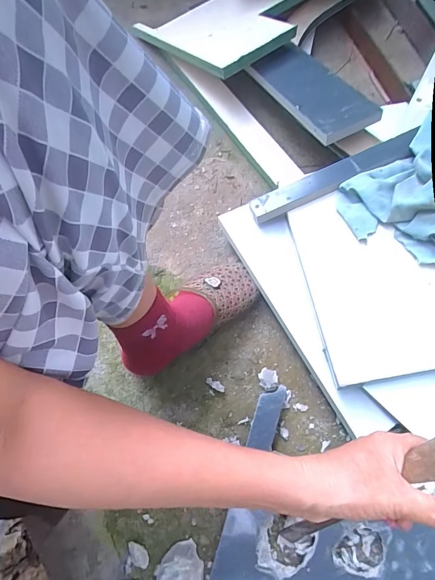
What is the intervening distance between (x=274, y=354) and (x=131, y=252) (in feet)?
0.954

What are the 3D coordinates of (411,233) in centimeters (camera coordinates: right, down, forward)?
(24.2, -7.1, 44.2)

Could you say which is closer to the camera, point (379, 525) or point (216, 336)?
point (379, 525)

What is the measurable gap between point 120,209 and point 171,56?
58.7cm

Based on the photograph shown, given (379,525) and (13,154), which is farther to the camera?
(379,525)

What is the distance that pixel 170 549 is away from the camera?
0.407 meters

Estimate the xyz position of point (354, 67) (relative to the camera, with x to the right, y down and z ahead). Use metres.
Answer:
(0.293, -0.475, 0.760)

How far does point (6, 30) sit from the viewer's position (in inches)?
5.53

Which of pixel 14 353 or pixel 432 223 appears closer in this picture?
pixel 14 353

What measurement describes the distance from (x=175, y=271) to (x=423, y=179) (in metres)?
0.355

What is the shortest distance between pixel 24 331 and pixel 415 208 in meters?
0.434

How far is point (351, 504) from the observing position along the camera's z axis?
244mm

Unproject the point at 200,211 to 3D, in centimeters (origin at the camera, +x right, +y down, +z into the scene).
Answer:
(-2.9, -13.1, 59.8)

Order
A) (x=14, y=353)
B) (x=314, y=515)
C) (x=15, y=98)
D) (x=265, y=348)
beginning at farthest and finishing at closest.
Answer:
(x=265, y=348), (x=314, y=515), (x=14, y=353), (x=15, y=98)

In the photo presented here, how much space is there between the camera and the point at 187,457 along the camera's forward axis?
9.46 inches

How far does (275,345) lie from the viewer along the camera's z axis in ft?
1.637

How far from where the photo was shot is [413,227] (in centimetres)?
44.0

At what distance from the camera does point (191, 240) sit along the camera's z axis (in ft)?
1.895

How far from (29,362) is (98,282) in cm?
7.2

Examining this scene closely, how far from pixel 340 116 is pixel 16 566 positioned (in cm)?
91.7

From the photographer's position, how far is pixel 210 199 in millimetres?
607

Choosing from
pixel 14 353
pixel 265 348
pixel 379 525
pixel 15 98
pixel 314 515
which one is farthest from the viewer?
pixel 265 348

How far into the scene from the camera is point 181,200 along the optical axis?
1.998ft
